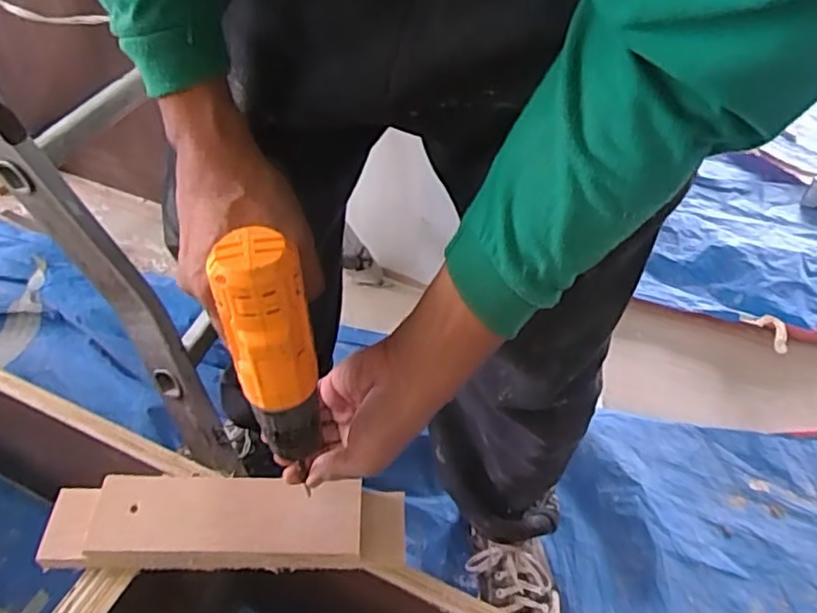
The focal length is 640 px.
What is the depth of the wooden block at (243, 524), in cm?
54.6
